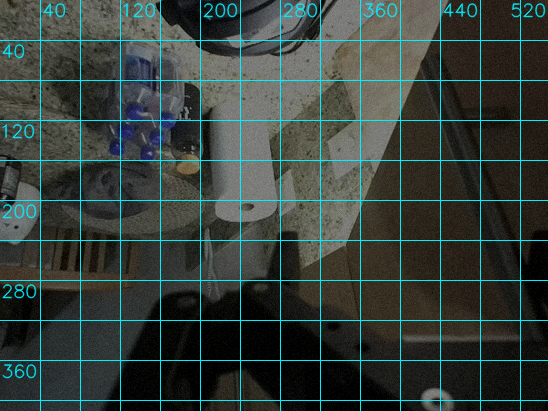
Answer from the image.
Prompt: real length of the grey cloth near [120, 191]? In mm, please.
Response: 321 millimeters

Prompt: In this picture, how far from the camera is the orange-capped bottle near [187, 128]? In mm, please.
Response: 976 millimeters

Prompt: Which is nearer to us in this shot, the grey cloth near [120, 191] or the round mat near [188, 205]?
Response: The grey cloth

